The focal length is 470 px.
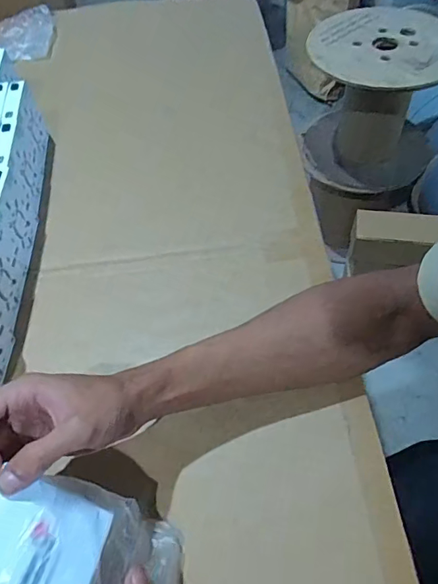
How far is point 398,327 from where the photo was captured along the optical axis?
0.405 m

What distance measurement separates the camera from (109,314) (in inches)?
19.81

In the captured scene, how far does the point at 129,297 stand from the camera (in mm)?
513

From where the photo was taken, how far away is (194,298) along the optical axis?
50.8cm

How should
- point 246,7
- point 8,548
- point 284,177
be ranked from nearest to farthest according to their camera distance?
point 8,548, point 284,177, point 246,7

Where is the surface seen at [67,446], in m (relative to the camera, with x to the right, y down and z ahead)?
(-0.101, 0.103, 0.310)

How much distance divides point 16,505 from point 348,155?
43.03 inches

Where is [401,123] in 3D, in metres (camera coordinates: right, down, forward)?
(0.448, -0.413, 1.147)

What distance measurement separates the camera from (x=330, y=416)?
1.372ft

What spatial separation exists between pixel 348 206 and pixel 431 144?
263 mm

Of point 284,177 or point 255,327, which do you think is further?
point 284,177

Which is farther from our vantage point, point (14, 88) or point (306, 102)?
point (306, 102)

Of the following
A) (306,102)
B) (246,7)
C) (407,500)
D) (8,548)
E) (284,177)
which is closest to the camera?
(8,548)

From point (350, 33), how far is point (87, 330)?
955 millimetres

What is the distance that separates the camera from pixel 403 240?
1092 millimetres

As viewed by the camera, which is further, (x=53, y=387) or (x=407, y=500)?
(x=407, y=500)

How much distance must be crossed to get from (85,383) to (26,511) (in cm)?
9.0

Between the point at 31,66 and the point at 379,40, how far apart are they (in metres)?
0.746

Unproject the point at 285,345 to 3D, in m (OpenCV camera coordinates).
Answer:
(0.055, 0.044, 0.390)

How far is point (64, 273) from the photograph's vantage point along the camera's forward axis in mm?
539

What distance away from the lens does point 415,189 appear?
1.245 m

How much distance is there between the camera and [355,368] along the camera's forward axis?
413mm

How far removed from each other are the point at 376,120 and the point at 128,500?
105.4cm
